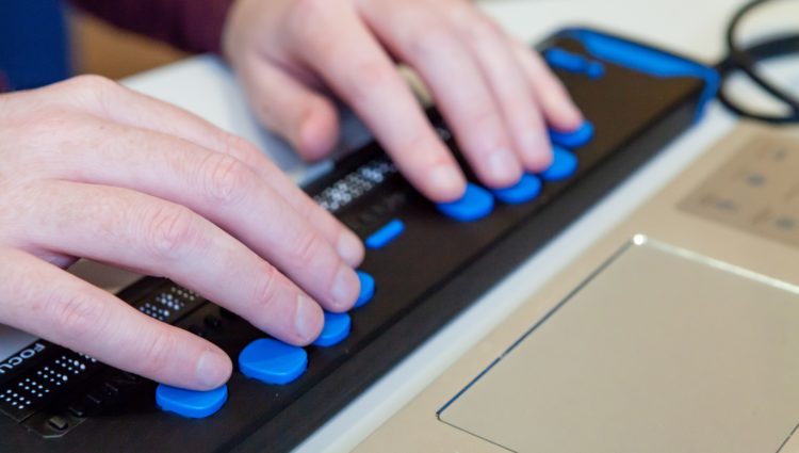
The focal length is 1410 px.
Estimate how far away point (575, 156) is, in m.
0.470
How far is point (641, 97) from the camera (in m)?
0.502
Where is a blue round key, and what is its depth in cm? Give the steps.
Location: (191, 401)
Edge pixels: (156, 399), (227, 400)
Apparent size = √((227 − 156)² + (400 − 399)²) = 71 px
True size ≈ 1.8 cm
Depth = focal length × true size / apparent size = 1410 × 1.8 / 71 = 35.7 cm
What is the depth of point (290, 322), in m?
0.373
